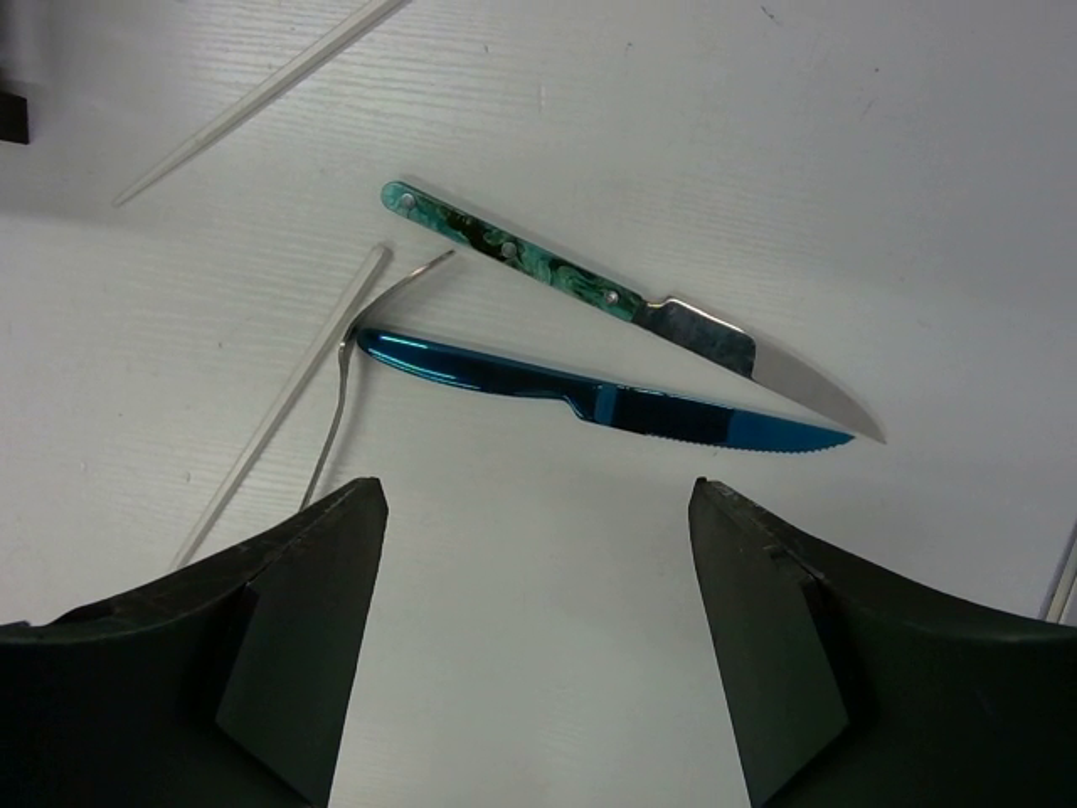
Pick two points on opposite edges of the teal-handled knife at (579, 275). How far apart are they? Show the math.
Real size ≈ 22.3 cm
Endpoints: (387, 184), (867, 412)
Size in the image = √((867 − 387)² + (412 − 184)²) = 531 px
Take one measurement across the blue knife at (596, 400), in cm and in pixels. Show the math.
Real size ≈ 20.1 cm
Endpoints: (363, 349), (816, 449)
Size in the image = √((816 − 363)² + (449 − 349)²) = 464 px
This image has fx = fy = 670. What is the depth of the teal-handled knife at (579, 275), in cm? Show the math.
Depth = focal length × real size ÷ size in the image = 670 × 22.3 ÷ 531 = 28.1 cm
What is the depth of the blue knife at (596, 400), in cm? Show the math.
Depth = focal length × real size ÷ size in the image = 670 × 20.1 ÷ 464 = 29.0 cm
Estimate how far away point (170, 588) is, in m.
0.09
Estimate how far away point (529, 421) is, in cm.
29.4
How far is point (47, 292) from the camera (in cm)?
29.8
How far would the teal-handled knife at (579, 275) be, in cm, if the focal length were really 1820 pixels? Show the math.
Depth = focal length × real size ÷ size in the image = 1820 × 22.3 ÷ 531 = 76.4 cm
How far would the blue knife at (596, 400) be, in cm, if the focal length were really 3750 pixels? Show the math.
Depth = focal length × real size ÷ size in the image = 3750 × 20.1 ÷ 464 = 162.4 cm
